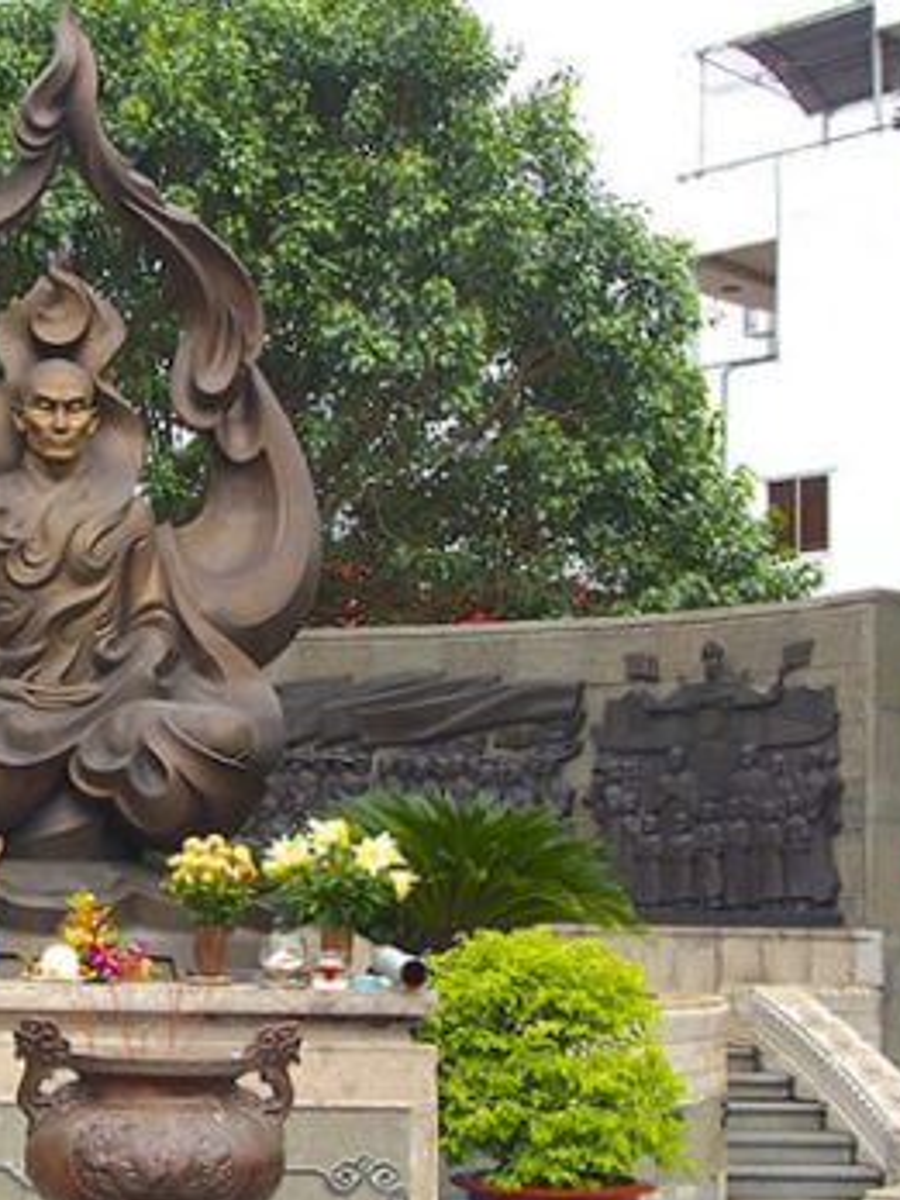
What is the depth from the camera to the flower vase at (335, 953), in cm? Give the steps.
Opposite edges: (336, 925), (328, 990)
Real span parallel to the image plane ~ 24.7 cm
Span in the image = sqrt((336 - 328)**2 + (990 - 925)**2) = 65 px
Focal length ~ 2450 px
Depth = focal length * real span / span in the image = 2450 * 24.7 / 65 = 931.0 cm
